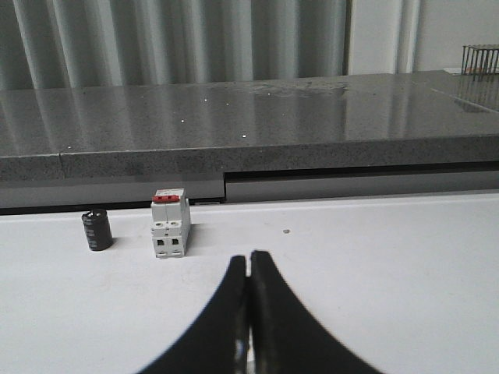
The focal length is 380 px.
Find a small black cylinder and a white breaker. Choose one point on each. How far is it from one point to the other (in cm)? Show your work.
Small black cylinder: at (96, 224), depth ~ 47.6 cm
White breaker: at (170, 209), depth ~ 45.7 cm
Gap in the image plane ~ 9.7 cm
Depth gap = 47.6 - 45.7 = 1.9 cm
Total distance = sqrt(gap in the image plane**2 + depth gap**2) = sqrt(9.7**2 + 1.9**2) = 9.9 cm
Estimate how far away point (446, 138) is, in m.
0.54
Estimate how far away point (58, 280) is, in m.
0.44
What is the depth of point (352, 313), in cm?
37.1
